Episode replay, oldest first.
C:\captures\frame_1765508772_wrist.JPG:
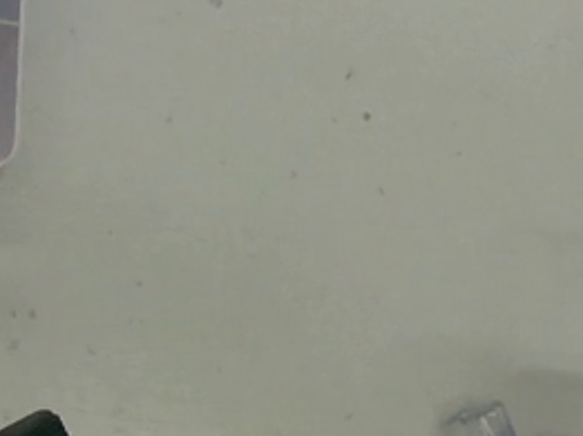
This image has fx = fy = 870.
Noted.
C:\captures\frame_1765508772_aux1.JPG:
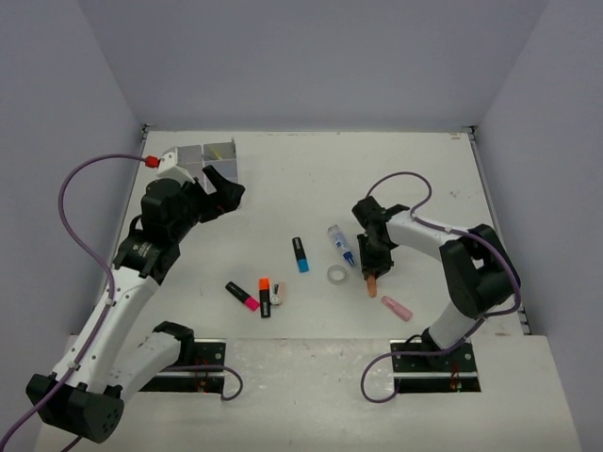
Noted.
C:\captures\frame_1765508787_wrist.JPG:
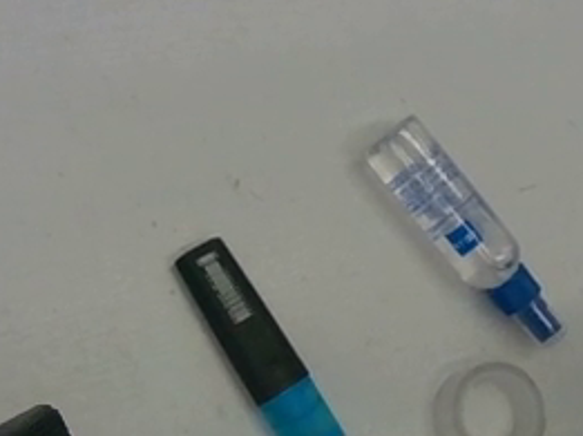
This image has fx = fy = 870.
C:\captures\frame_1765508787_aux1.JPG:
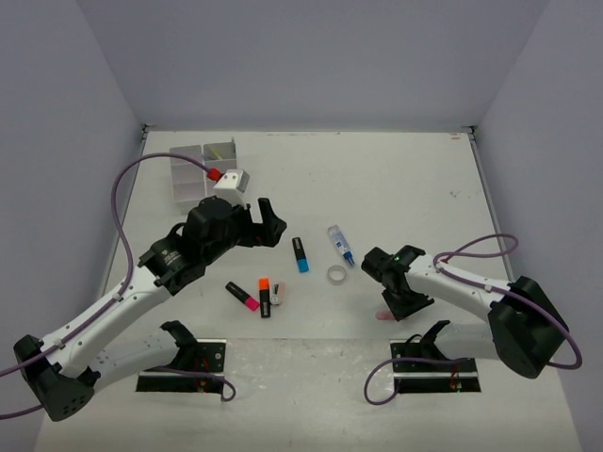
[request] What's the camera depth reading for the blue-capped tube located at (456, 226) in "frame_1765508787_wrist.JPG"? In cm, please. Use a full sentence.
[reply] The distance from the camera to the blue-capped tube located at (456, 226) in "frame_1765508787_wrist.JPG" is 41.0 centimetres.
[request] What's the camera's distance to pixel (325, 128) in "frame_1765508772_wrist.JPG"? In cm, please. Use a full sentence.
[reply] Pixel (325, 128) in "frame_1765508772_wrist.JPG" appears at a camera distance of 51.3 centimetres.
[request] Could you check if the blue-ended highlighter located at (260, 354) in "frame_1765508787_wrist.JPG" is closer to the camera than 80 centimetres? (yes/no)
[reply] Yes
